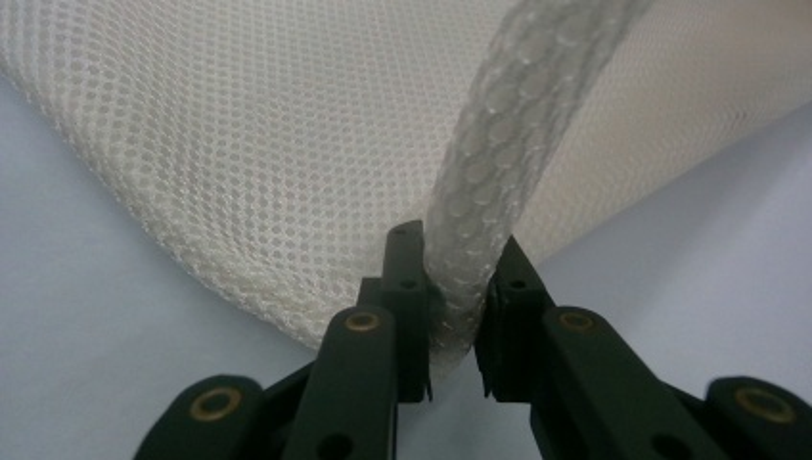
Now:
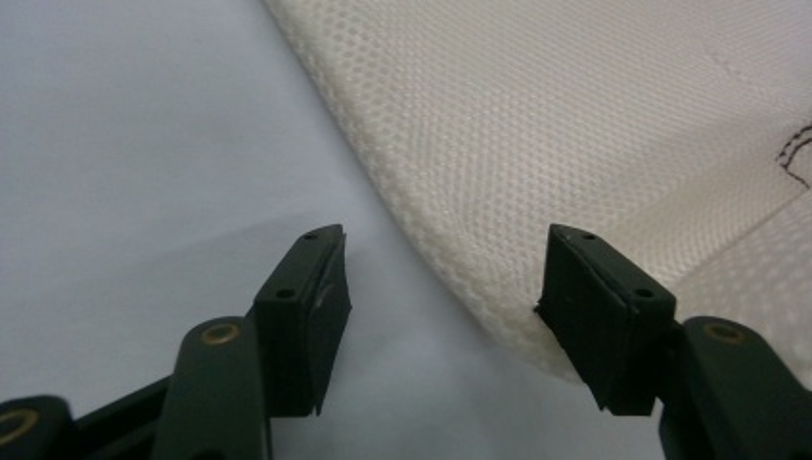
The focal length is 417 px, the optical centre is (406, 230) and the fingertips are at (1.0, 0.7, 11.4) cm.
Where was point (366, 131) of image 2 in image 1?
[133, 189]
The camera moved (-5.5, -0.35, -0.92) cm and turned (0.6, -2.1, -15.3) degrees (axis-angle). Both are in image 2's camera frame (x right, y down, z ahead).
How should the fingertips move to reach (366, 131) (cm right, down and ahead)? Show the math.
In image 1: (133, 189)
Lens distortion: small
With the camera's turn undone = (133, 189) rotated by (-0.6, 2.1, 15.3) degrees = (174, 127)
Shift in x = 174 - 366 = -192 px
Pixels from centre = 174 - 406 = -232 px
Depth = (focal length * move right - pixels from centre * move ahead) / shift = (417 * (-5.5) - (-232) * (-0.92)) / (-192) = (-2293.5 - 213.44) / (-192) = -2506.94 / (-192) = 13.1 cm
Right of the camera = (x - centre x) * depth / focal length = (366 - 406) * 13.1 / 417 = -1.3 cm
Down from the camera = (y - centre y) * depth / focal length = (131 - 230) * 13.1 / 417 = -3.1 cm
From the fingertips = (right, down, depth) - fingertips = (-1.3, -3.1, 13.1) - (1.0, 0.7, 11.4) = (-2.3, -3.8, 1.7) cm
Between the fingers? no
